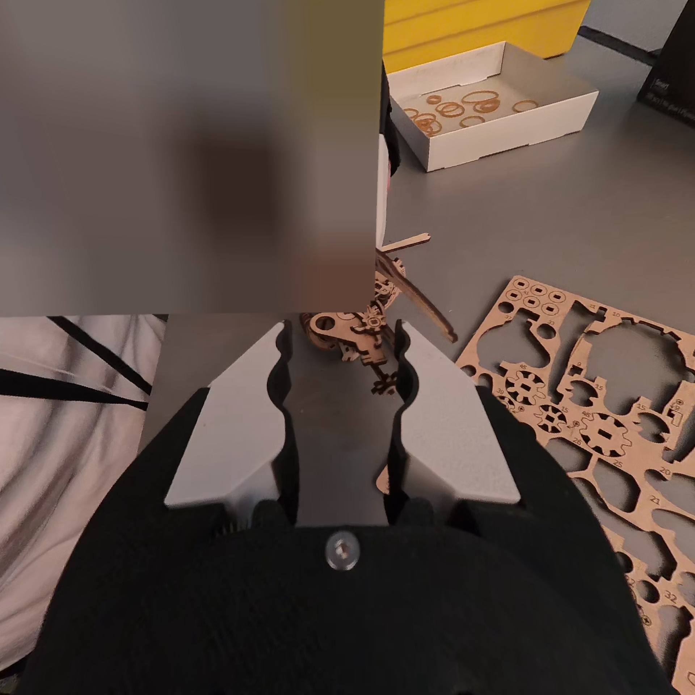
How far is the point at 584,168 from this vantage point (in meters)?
0.276

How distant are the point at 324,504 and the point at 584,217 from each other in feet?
0.981

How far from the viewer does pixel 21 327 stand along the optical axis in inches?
7.40

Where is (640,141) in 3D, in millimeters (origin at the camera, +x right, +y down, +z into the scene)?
(285, -201, 284)

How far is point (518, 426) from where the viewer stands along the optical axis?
3.08 inches

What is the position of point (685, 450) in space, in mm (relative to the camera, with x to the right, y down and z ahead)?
(174, 53, 150)

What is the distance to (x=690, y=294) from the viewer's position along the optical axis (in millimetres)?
194

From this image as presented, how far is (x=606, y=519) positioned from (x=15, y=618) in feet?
1.202

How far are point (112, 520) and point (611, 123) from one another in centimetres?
48.8

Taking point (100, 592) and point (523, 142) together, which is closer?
point (100, 592)

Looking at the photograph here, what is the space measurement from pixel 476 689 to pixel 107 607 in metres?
0.056

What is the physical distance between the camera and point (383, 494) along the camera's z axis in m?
0.160

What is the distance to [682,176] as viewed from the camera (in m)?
0.250

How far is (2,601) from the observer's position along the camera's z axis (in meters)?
0.185

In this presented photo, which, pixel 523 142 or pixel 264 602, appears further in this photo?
pixel 523 142

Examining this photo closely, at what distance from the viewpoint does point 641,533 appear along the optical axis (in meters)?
0.136

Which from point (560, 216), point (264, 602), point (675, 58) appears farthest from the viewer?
point (675, 58)

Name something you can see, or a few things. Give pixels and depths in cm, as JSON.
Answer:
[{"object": "black box", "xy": [673, 75], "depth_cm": 28.2}, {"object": "small gear", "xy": [383, 384], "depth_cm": 14.9}, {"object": "punched wooden parts sheet", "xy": [583, 413], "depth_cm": 16.3}, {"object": "model", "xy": [350, 338], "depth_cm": 14.6}]
